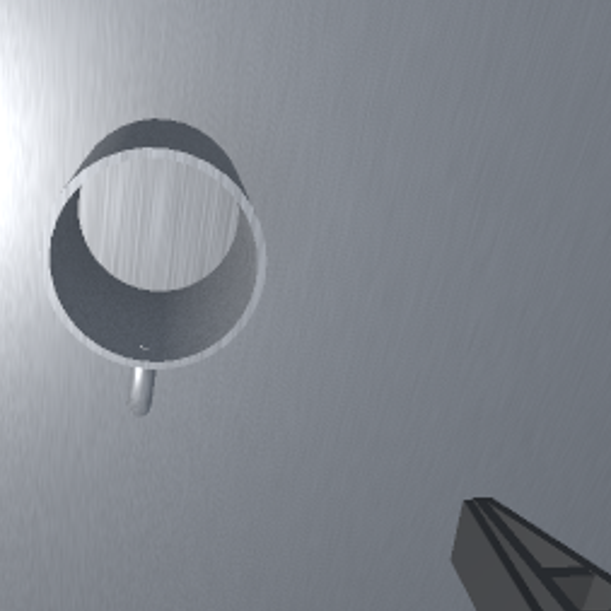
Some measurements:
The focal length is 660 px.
1. Please compute the straight-line distance between the surface at <54, 170> and the mug near <153, 252>. (Unit: millimeters)
54
2. So how far away from us is the mug near <153, 252> in this picture, in millimeters?
297
3. Taking the surface at <54, 170> as the reference, how far behind it is the surface at <351, 525> in depth, in millimeters?
97
